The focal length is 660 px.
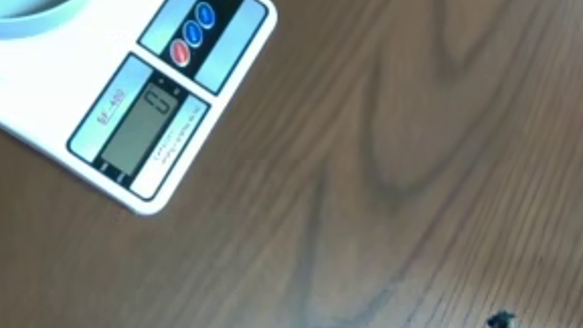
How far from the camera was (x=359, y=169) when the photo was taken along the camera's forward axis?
404 mm

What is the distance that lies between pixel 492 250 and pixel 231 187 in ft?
0.52

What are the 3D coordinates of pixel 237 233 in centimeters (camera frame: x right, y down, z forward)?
(-3.1, 3.9, 37.1)

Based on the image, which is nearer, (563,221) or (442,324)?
(442,324)

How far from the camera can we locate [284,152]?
393 millimetres

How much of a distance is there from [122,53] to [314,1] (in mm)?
135

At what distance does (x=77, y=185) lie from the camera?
352 mm

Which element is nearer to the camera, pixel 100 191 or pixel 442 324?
pixel 100 191

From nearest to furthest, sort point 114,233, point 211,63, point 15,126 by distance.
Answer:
point 15,126
point 114,233
point 211,63

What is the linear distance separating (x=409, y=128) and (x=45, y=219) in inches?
8.82

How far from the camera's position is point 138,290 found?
1.140 feet

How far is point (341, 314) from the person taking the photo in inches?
14.84

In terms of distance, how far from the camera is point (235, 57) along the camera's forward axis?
384 mm

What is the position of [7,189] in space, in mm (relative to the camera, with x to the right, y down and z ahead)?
(-155, 14, 340)

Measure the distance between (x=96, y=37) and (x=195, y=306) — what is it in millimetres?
158

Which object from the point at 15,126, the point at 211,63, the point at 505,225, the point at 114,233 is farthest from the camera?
the point at 505,225

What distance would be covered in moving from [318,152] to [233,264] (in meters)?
0.09

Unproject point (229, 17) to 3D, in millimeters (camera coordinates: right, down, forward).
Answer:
(-37, -87, 387)

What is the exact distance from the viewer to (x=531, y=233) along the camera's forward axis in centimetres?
42.5

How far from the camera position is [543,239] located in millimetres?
426

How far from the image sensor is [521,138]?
441 mm

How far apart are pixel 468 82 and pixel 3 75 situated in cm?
28.6
